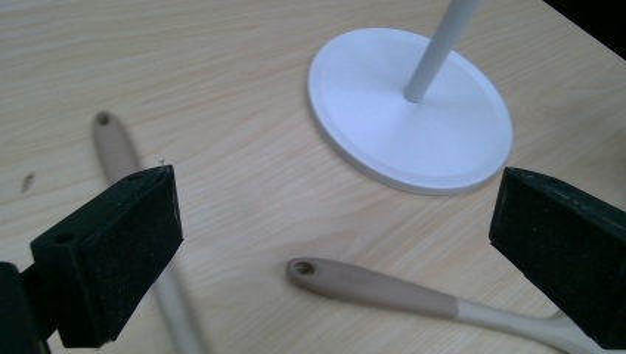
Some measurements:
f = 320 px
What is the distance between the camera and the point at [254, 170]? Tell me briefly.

Close to 10.2in.

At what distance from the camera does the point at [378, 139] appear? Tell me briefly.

Estimated at 11.2in.

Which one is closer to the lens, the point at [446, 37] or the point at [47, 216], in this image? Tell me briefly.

Should be the point at [47, 216].

